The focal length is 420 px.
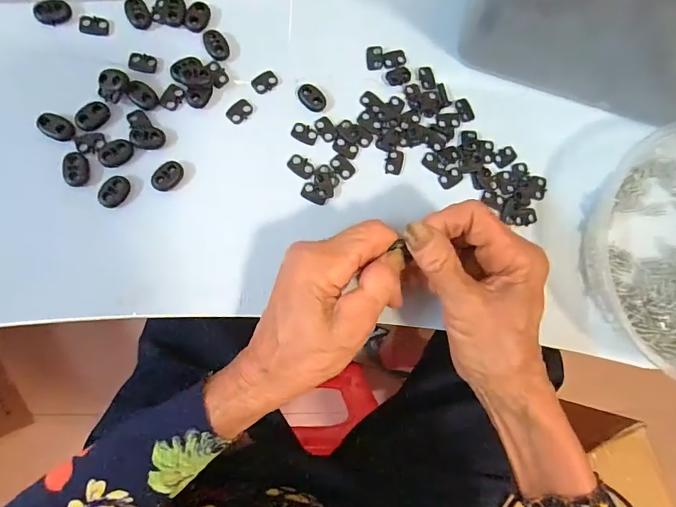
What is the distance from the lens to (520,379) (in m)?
0.233

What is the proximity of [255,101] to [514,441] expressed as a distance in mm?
280

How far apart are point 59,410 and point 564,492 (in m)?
1.007

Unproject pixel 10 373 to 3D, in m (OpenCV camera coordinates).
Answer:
(-0.637, 0.233, 0.805)

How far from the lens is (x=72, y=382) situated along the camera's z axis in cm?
91.6

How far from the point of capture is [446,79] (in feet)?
1.052

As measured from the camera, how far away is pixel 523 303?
23.2cm

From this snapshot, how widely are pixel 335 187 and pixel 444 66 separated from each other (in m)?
0.128

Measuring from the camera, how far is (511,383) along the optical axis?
0.233 metres

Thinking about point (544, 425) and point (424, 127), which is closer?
point (544, 425)

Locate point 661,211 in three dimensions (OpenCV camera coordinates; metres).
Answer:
(0.251, -0.032, 0.328)

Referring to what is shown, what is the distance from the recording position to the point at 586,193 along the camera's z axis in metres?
0.320

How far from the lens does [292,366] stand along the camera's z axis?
22.7 cm

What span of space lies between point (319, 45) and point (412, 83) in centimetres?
7.4

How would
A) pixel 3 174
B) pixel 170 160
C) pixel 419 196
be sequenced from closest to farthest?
pixel 170 160
pixel 419 196
pixel 3 174

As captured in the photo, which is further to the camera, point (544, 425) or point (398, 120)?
point (398, 120)

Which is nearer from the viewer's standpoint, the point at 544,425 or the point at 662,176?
the point at 544,425

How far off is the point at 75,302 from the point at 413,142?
2.320 ft

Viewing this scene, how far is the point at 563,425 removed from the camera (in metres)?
0.237

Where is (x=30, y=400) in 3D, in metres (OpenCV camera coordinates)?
(-0.630, 0.301, 0.847)

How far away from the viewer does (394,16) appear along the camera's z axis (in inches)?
12.60

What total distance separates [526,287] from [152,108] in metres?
0.262

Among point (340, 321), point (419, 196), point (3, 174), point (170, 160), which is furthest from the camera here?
point (3, 174)
